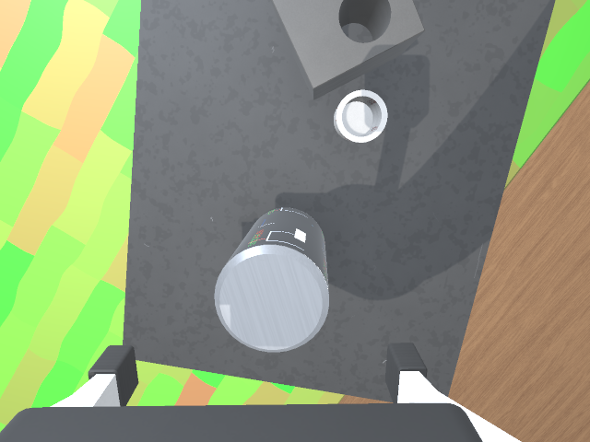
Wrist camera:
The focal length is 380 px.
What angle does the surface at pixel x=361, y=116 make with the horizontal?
0°
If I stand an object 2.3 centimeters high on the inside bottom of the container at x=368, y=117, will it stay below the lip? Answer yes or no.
Yes
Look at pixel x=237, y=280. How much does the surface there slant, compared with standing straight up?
90°
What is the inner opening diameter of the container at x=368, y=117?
2.7 centimeters
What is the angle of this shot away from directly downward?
13°
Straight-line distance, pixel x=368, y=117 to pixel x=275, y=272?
15.6 centimeters
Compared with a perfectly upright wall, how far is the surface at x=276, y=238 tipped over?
0°
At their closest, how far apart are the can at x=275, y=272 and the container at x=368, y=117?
6.8 centimeters
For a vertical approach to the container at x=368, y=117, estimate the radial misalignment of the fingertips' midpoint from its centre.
10.4 centimeters
